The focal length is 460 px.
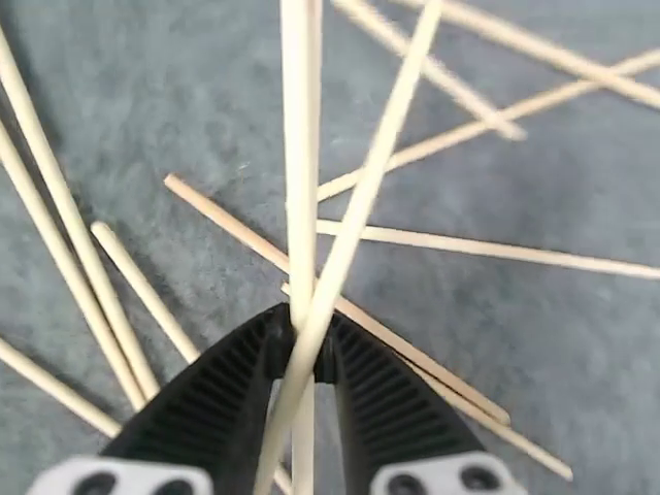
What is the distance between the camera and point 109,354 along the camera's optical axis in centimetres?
18.3

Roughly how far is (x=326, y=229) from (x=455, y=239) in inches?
2.28

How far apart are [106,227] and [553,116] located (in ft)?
0.611

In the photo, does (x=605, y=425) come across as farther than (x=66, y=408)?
Yes

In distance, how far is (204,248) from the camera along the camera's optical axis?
183 millimetres

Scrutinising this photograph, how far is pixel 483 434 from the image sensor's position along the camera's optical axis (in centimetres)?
23.0

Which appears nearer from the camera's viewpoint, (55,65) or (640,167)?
(55,65)

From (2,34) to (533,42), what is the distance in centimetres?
19.4

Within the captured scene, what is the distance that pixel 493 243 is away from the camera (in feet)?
0.681

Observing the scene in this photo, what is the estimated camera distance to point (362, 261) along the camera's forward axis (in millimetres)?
197

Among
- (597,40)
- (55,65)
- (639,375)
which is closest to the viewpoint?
(55,65)

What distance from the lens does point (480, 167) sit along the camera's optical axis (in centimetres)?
19.9

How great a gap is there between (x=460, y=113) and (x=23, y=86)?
16.1 centimetres

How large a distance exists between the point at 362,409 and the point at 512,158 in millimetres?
144

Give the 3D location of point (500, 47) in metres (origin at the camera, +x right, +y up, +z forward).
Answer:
(0.065, 0.081, 0.188)

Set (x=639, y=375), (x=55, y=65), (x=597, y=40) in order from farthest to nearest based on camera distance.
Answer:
(x=639, y=375)
(x=597, y=40)
(x=55, y=65)

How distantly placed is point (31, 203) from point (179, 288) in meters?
0.059

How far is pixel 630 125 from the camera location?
208mm

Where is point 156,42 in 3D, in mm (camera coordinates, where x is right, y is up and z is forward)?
(-64, 72, 163)

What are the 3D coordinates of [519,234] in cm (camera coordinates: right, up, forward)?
(8.1, 0.6, 21.0)

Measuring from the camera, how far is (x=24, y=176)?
0.537 feet

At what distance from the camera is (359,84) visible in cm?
18.0
